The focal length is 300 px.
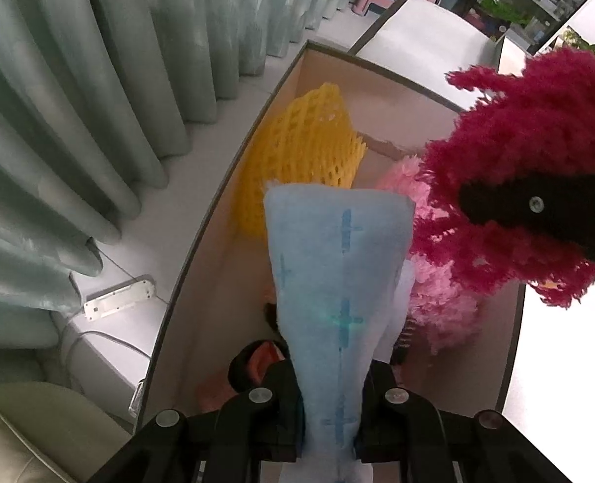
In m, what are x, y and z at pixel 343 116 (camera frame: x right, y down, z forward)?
(0.028, -0.081, 0.182)

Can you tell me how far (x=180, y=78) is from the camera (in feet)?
2.111

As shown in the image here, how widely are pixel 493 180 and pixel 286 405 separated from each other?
86 millimetres

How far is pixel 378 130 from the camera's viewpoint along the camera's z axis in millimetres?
239

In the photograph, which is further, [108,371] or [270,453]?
[108,371]

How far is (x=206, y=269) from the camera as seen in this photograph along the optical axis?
0.169 meters

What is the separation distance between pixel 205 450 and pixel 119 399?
31.10 inches

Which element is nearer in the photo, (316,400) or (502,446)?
(502,446)

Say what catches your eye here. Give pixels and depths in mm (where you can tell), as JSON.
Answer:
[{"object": "yellow foam net", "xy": [300, 155]}, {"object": "pale blue cloth", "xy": [339, 287], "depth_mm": 72}, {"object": "pink fluffy pompom", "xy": [435, 297], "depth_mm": 179}, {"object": "open cardboard box", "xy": [209, 238], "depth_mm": 147}]

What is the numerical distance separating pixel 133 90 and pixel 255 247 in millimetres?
542

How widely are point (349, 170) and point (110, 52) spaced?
531 millimetres

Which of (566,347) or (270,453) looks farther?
(566,347)

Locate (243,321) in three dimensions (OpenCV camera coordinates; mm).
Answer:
(-39, 57, 210)

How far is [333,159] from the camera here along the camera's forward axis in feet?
0.618

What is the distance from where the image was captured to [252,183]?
0.558 feet

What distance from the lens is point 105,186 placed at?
1.967ft

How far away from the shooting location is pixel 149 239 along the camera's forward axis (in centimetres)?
74.8

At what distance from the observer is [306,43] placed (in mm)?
180
